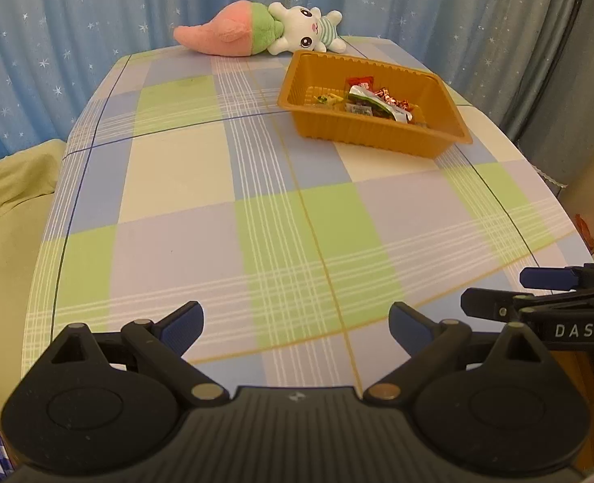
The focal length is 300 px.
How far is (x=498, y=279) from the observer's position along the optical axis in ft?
0.998

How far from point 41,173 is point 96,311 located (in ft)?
2.634

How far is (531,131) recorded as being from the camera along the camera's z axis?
1.061m

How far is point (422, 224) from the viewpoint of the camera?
344mm

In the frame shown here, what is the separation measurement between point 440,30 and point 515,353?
1.173m

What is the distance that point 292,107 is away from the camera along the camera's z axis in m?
0.352

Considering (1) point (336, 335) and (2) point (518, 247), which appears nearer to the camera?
(1) point (336, 335)

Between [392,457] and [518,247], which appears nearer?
[392,457]

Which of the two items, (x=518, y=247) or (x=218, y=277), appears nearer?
(x=218, y=277)

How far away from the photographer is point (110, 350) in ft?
0.278

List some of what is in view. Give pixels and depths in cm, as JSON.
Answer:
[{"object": "plush toy", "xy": [260, 29], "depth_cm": 51.0}, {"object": "counter", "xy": [174, 234], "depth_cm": 31.5}, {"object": "wrapped snacks", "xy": [369, 100], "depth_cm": 43.9}, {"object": "orange tray", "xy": [385, 133], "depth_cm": 37.9}]

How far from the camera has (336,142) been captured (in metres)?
0.420

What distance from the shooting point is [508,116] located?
1136mm

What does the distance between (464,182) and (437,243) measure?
141mm

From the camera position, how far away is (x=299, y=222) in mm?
335

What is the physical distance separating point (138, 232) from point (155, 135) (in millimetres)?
186

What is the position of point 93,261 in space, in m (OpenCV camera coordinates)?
(-0.230, 0.024, 0.287)

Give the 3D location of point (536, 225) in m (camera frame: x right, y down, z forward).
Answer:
(0.368, -0.021, 0.356)
